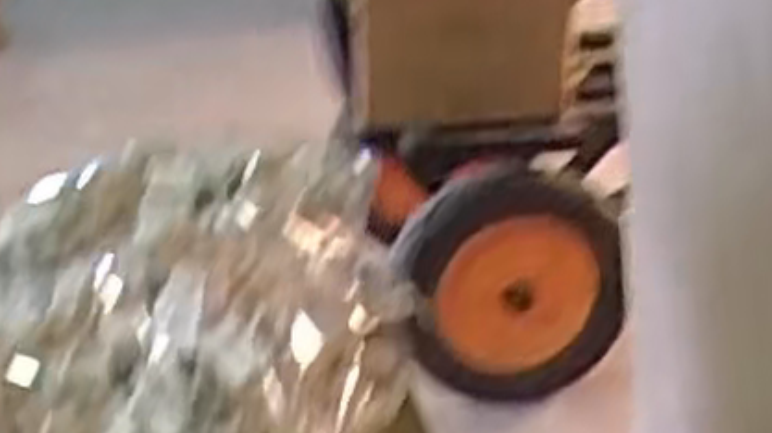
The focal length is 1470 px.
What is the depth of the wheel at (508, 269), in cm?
190.1
